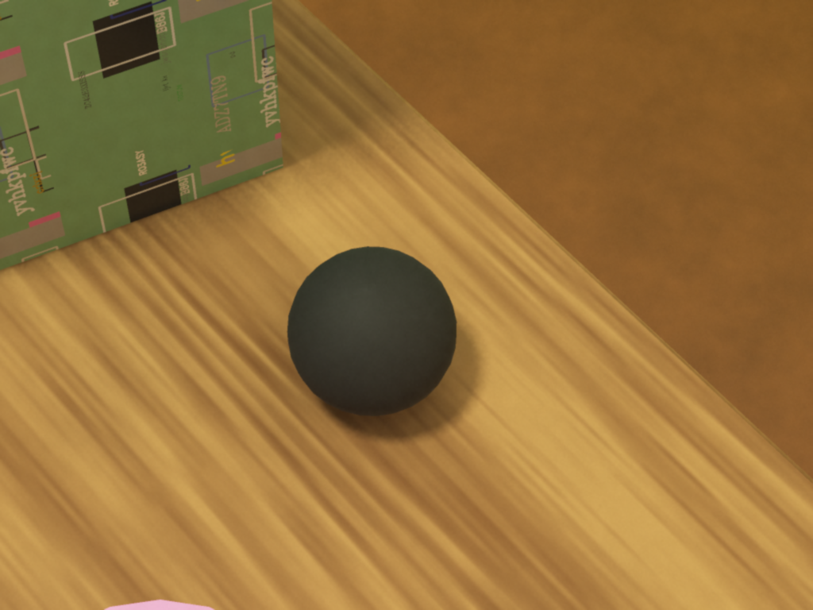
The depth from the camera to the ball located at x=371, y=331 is 0.507 m.
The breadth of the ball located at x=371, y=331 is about 0.043 m.
